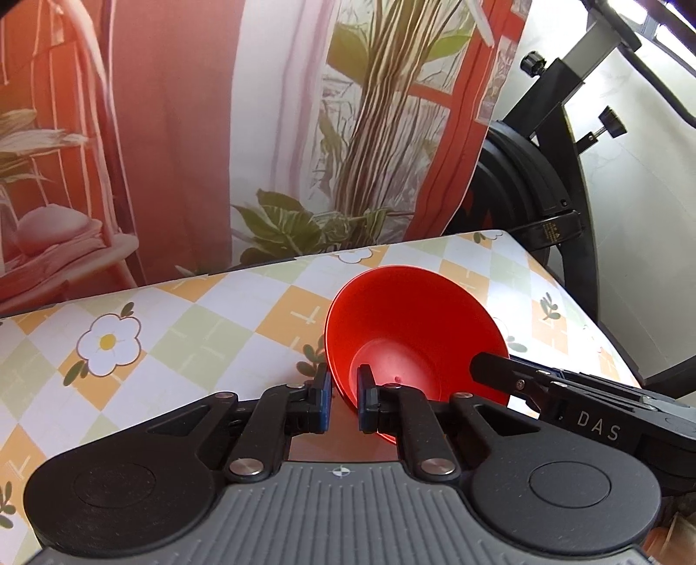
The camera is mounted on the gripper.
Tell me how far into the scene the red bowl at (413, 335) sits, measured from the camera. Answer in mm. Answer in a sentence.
The camera is separated from the red bowl at (413, 335) by 216 millimetres.
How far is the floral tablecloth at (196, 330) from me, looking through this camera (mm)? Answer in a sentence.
The floral tablecloth at (196, 330) has a depth from the camera of 218 millimetres.
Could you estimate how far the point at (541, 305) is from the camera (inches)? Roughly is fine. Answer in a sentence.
From where the picture was taken, the point at (541, 305) is about 12 inches away.
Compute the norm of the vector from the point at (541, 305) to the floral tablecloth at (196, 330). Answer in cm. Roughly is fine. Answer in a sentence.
The 3D distance between the point at (541, 305) and the floral tablecloth at (196, 330) comes to 34 centimetres.
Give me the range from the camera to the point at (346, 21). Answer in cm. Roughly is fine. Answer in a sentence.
Measured from the camera, the point at (346, 21) is 23 centimetres away.
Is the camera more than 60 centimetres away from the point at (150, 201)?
no
